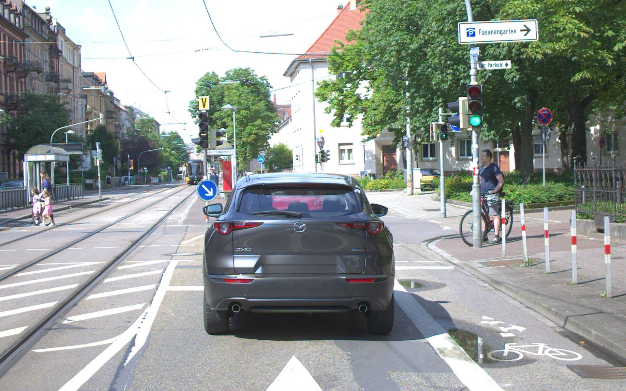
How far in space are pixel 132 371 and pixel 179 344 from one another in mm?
1383

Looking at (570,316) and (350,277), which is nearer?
(350,277)

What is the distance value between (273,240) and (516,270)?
7329 millimetres

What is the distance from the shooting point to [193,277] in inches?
626

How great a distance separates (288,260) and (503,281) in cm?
616

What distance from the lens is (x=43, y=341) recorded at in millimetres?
9971

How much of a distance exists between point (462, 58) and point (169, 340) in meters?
30.6

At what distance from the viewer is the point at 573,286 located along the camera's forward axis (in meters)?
13.5

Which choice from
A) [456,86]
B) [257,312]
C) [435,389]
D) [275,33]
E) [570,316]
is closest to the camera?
[435,389]

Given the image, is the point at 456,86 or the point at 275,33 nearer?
the point at 456,86

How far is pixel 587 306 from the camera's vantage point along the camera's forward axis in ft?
39.2

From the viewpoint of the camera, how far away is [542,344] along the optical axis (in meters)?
10.1

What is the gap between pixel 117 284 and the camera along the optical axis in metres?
14.9

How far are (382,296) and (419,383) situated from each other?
1549 millimetres

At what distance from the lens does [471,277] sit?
637 inches

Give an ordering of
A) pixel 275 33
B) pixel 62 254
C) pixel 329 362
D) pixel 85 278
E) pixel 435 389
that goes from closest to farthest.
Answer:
1. pixel 435 389
2. pixel 329 362
3. pixel 85 278
4. pixel 62 254
5. pixel 275 33

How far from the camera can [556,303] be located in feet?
40.6

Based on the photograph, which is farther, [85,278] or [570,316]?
[85,278]

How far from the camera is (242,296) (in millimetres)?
9690

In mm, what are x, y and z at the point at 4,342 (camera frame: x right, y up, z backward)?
(-2745, -1342, -10014)

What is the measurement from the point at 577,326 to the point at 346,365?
3097 mm

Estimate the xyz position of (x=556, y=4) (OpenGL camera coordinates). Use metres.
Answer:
(7.12, 5.40, -32.43)

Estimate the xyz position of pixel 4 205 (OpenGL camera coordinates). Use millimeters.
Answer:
(-12217, -544, -44561)
